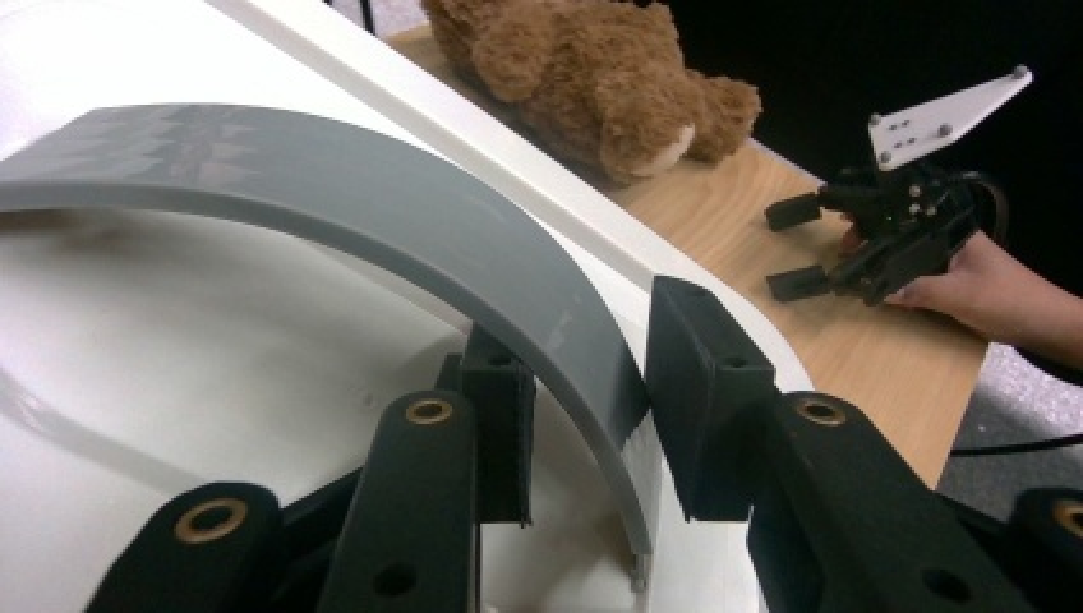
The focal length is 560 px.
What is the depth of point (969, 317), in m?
0.396
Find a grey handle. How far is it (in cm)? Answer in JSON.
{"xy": [386, 215], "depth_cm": 7.6}
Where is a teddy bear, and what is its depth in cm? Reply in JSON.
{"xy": [588, 77], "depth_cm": 41.3}
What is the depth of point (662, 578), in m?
0.114
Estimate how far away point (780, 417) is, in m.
0.071
